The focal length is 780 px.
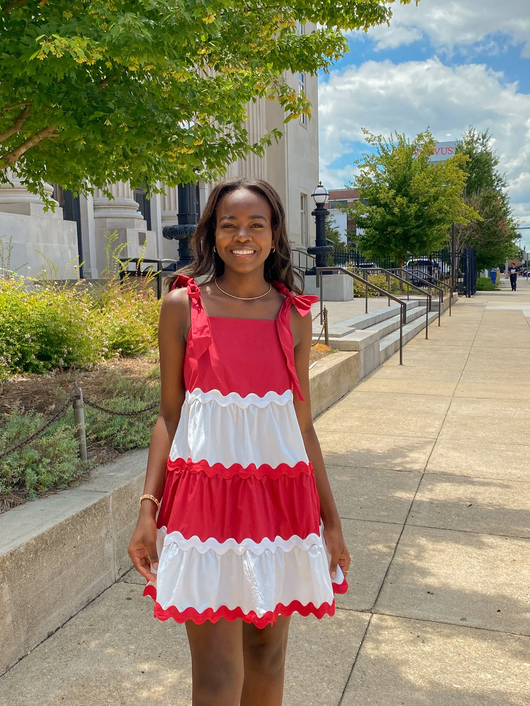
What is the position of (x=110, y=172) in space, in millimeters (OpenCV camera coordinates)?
(-1199, -1406, 6044)

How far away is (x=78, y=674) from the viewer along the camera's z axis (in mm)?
3219

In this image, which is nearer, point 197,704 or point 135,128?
point 197,704

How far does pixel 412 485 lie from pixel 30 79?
394cm

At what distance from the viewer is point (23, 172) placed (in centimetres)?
636

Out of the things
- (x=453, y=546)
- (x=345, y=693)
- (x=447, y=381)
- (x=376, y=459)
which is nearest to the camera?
(x=345, y=693)

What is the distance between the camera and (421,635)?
141 inches

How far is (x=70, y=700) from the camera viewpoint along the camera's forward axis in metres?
3.03

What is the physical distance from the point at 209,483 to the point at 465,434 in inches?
239

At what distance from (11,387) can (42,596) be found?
308cm

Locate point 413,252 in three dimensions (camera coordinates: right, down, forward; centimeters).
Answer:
(540, -364, 2836)

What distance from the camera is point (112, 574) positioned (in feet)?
13.6

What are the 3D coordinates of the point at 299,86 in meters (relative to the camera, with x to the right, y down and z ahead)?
(1.22, -9.38, 27.51)

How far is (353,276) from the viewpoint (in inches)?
474

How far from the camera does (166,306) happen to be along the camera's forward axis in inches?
84.3

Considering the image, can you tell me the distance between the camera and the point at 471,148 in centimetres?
4308

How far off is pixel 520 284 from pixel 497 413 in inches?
2488

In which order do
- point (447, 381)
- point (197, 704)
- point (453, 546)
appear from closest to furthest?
point (197, 704) → point (453, 546) → point (447, 381)

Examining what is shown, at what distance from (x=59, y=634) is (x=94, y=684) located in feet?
1.63

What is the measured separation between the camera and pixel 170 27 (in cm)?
423

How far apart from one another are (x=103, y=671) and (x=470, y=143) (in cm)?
4392

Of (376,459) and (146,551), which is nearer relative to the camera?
(146,551)
